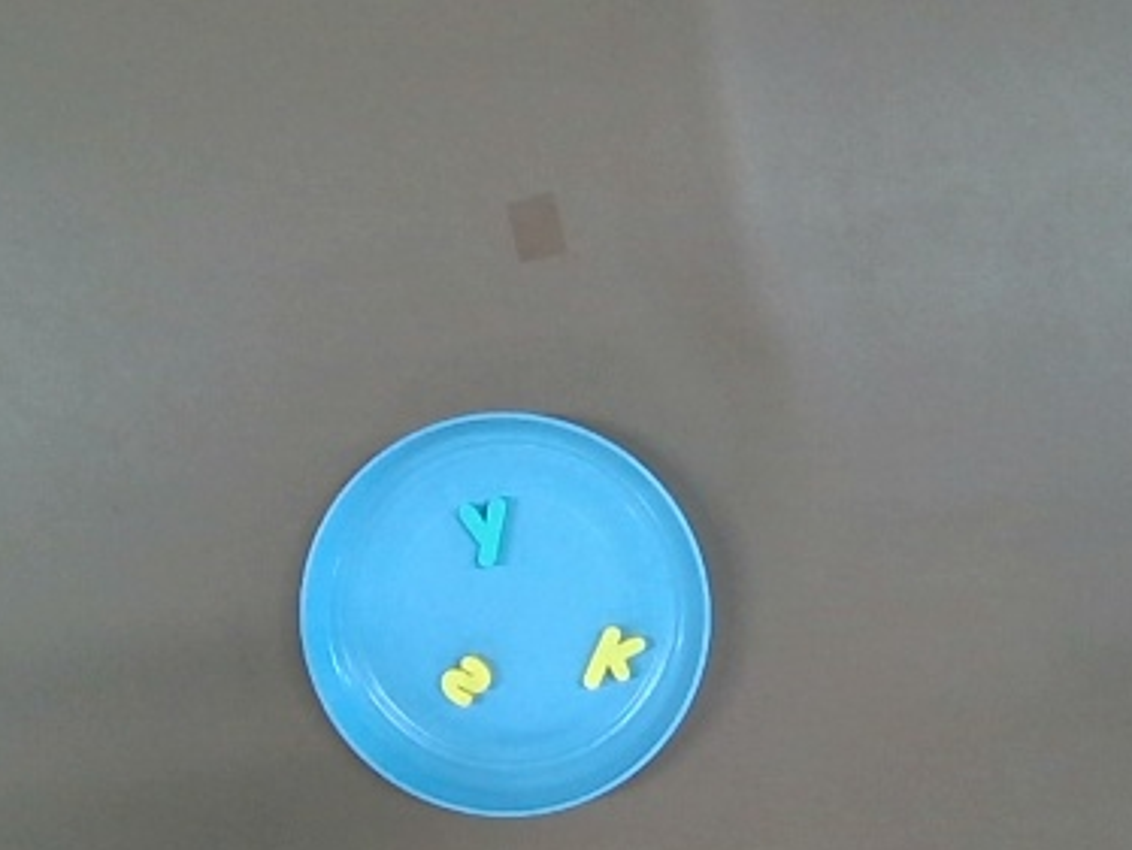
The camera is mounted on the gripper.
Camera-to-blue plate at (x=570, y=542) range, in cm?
58.3 centimetres
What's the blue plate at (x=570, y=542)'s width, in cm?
19.8 centimetres
